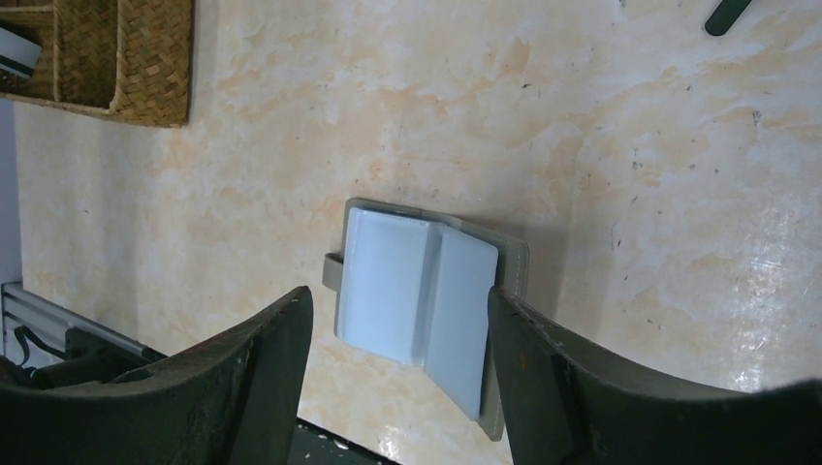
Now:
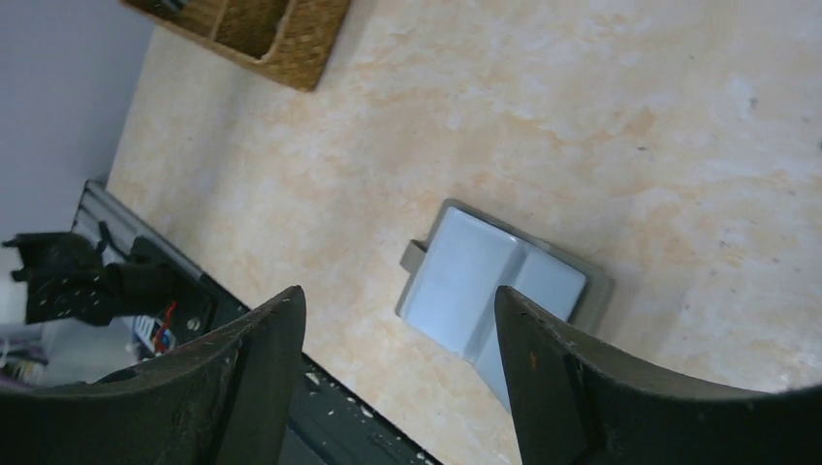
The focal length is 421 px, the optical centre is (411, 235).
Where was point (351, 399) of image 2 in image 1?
[322, 436]
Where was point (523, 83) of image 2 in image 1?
[388, 51]
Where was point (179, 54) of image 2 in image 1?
[47, 124]
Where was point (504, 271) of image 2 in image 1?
[425, 262]
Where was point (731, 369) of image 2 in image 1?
[680, 297]
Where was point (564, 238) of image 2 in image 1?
[477, 207]
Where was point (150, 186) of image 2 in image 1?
[65, 272]
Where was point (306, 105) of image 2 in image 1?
[186, 140]
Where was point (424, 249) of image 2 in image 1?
[340, 261]
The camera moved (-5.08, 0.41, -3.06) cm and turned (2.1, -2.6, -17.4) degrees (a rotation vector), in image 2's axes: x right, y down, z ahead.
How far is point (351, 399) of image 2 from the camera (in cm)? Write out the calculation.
Same point in image 1: (322, 436)
Lens distortion: small
With the camera's turn undone = (322, 436) rotated by (-2.1, 2.6, 17.4) degrees = (282, 419)
Disparity in x = 282 − 351 = -69 px
Pixels from centre = 282 − 411 = -129 px
Depth = (focal length × move right − pixels from centre × move ahead) / disparity = (421 × (-5.08) − (-129) × (-3.06)) / (-69) = (-2138.68 − 394.74) / (-69) = -2533.42 / (-69) = 36.7 cm
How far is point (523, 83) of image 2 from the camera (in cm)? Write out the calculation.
Same point in image 1: (388, 51)
Lens distortion: small
With the camera's turn undone = (388, 51) rotated by (-2.1, 2.6, 17.4) degrees = (460, 73)
Disparity in x = 460 − 523 = -63 px
Pixels from centre = 460 − 411 = 49 px
Depth = (focal length × move right − pixels from centre × move ahead) / disparity = (421 × (-5.08) − 49 × (-3.06)) / (-63) = (-2138.68 − (-149.94)) / (-63) = -1988.74 / (-63) = 31.6 cm
